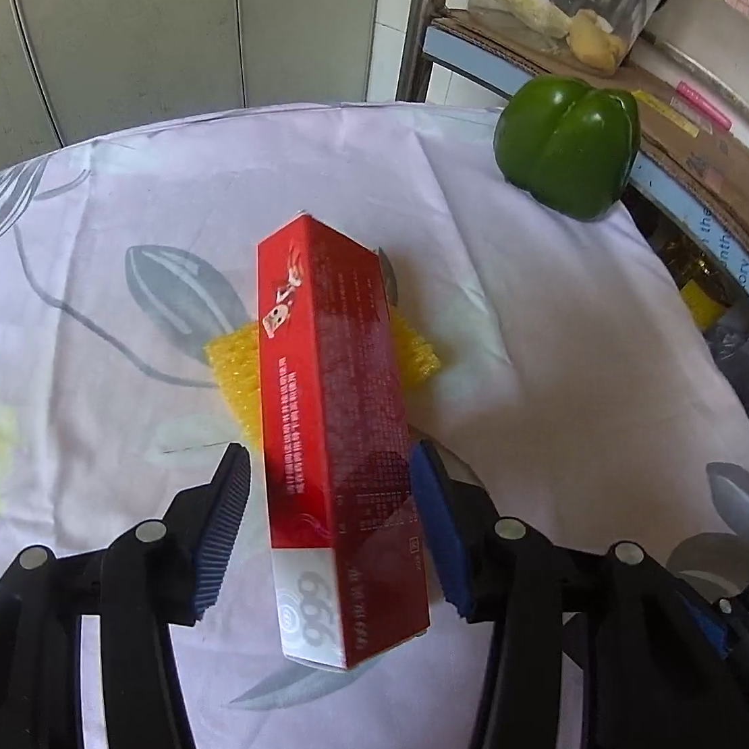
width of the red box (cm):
4.5
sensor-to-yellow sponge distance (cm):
15.2
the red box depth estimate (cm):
10.8
